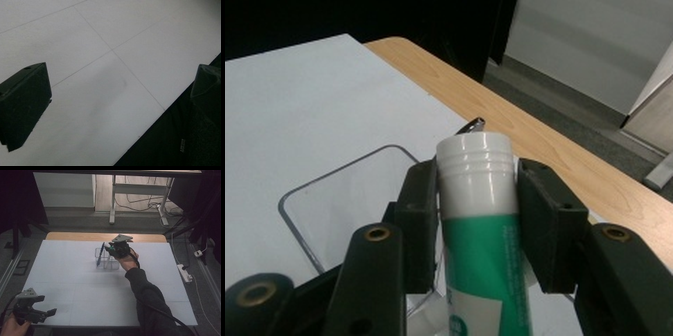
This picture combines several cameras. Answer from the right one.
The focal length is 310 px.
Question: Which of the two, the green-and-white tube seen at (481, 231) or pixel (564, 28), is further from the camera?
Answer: Pixel (564, 28).

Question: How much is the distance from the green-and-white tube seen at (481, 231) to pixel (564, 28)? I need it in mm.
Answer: 1584 millimeters.

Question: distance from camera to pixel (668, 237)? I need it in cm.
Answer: 27.9 centimeters.

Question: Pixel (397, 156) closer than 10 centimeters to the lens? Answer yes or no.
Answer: No.

